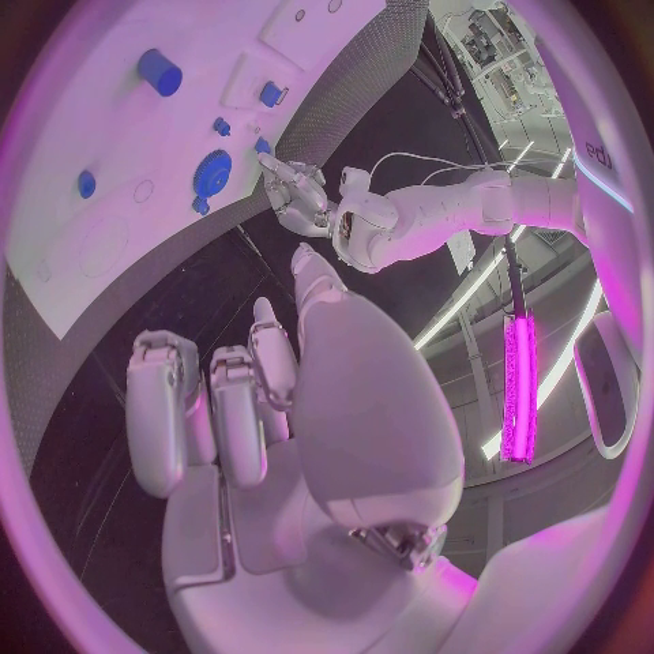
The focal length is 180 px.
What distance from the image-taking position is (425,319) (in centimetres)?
117.6

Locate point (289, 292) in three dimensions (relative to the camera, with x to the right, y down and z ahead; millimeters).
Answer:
(-189, -163, 1078)

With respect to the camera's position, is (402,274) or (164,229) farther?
(402,274)

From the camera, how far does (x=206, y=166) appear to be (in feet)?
0.56

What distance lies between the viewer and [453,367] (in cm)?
246.0

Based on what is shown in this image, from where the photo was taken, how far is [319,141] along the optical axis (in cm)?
42.3

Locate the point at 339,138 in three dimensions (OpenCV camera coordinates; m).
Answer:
(0.065, -0.522, 0.507)

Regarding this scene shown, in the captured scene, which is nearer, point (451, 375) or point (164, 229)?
point (164, 229)

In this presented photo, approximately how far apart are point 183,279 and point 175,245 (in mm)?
554

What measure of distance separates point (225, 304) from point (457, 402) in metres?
3.19

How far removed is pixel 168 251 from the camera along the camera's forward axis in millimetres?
232

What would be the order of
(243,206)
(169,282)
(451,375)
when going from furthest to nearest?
(451,375), (169,282), (243,206)

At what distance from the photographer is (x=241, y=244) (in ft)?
2.95

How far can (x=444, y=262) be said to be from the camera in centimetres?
101.1

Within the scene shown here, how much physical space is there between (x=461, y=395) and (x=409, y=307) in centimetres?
219.0

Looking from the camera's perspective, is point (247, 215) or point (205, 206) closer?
point (205, 206)

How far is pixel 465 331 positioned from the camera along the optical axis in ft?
7.37

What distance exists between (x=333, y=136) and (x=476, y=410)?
3.17 metres

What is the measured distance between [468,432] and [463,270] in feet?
7.60

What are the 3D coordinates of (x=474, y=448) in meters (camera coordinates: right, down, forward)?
(2.286, 1.464, 1.928)

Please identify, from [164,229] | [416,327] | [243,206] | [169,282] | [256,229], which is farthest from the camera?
[416,327]

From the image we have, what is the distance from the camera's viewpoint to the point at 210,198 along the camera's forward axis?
24.2 centimetres

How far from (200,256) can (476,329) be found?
3.53m
